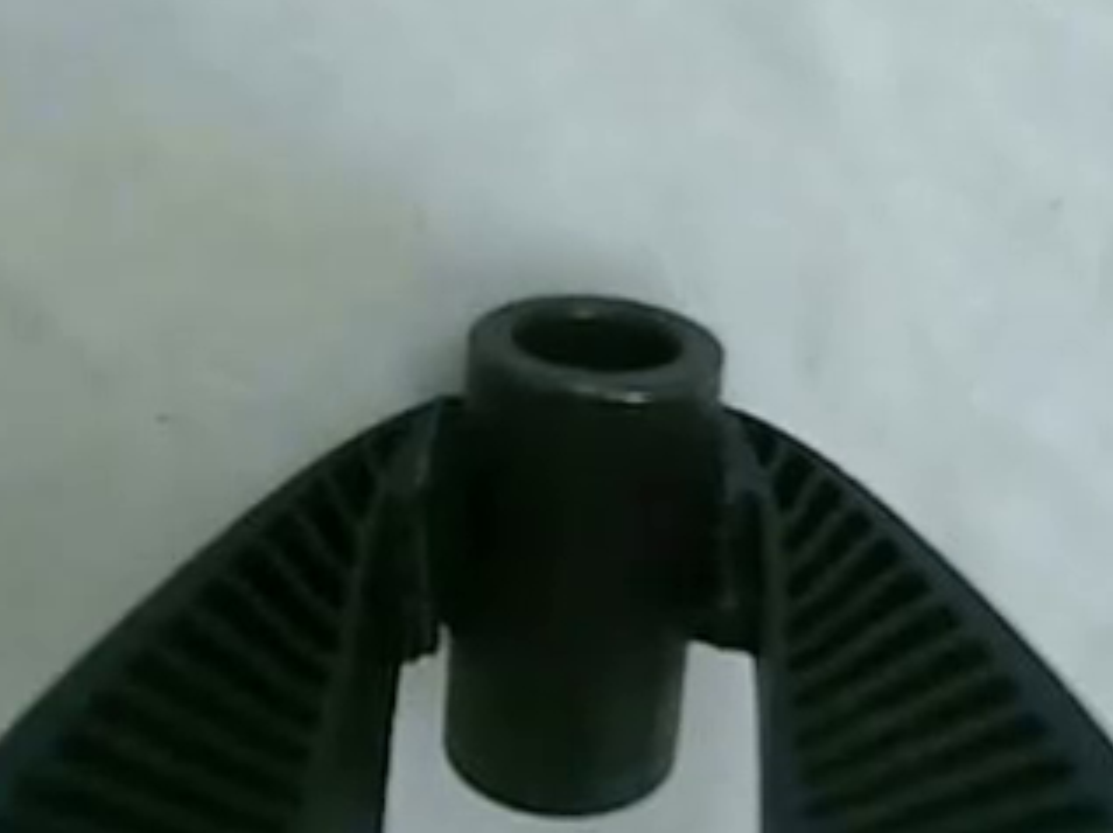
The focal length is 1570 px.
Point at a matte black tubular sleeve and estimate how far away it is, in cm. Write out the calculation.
Position in the image: (582, 593)
Edge pixels: (556, 815), (600, 298)
Size in pixels = √((600 - 556)² + (815 - 298)²) = 519 px
True size ≈ 4.1 cm
Distance from the camera = focal length × true size / size in pixels = 1570 × 4.1 / 519 = 12.4 cm
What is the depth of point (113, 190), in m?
0.12
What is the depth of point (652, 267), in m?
0.13
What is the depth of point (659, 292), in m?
0.13
